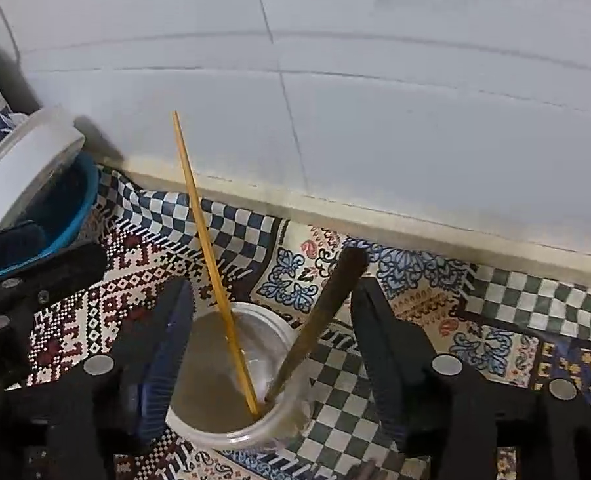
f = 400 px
> How far back from the lens is point 489,141? No need to be exact.
Roughly 0.23 meters.
> Need depth of point 417,477 from the camera. No need to be exact.
Roughly 0.24 meters.
> Camera-to-point 405,416 range? No need to be exact.
Roughly 0.07 meters.
> So how far away from us is point 182,224 in this picture? No need to be exact.
Roughly 0.41 meters.
